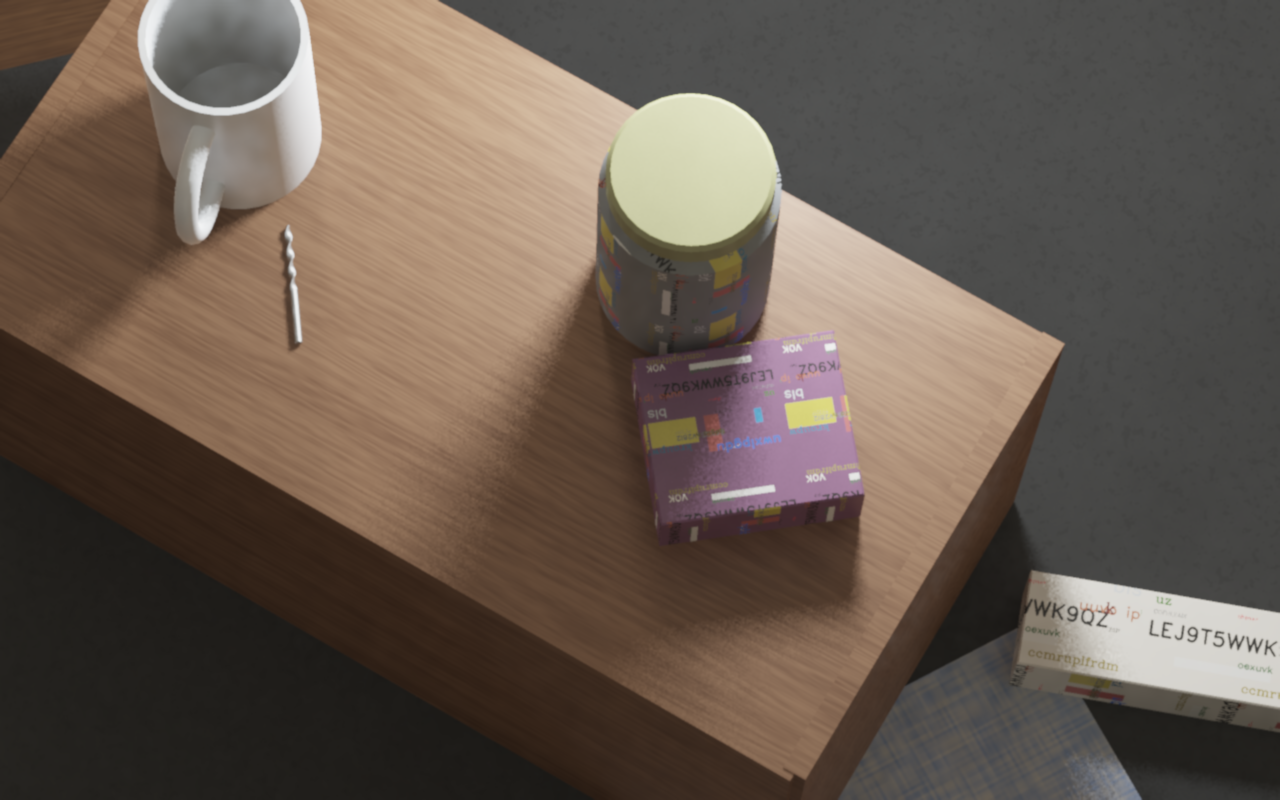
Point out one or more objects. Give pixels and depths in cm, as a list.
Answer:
- mug [230,74]: 188.8 cm

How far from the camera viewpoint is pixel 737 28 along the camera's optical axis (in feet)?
7.018

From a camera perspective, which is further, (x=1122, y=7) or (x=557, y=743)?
(x=1122, y=7)

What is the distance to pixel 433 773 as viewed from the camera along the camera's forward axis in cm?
201.0

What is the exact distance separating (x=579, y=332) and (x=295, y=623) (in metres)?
0.256

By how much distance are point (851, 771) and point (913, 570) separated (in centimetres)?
20.2

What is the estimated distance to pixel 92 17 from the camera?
3.118 metres

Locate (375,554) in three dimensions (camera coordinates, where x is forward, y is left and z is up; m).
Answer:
(1.838, 0.112, -0.065)

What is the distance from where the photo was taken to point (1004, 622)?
204.0 cm

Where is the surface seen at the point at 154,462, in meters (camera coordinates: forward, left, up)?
(1.908, 0.213, -0.027)

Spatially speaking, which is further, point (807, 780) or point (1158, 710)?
point (1158, 710)

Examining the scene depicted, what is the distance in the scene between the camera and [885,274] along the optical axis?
1.867 m

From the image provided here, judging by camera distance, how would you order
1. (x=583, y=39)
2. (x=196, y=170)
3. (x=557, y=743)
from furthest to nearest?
(x=583, y=39) > (x=557, y=743) > (x=196, y=170)

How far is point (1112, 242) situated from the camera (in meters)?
2.105

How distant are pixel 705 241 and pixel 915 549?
0.178 meters

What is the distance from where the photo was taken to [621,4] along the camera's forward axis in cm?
214.2

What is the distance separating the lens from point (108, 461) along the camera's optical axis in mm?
1952

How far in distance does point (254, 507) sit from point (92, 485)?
15.5cm
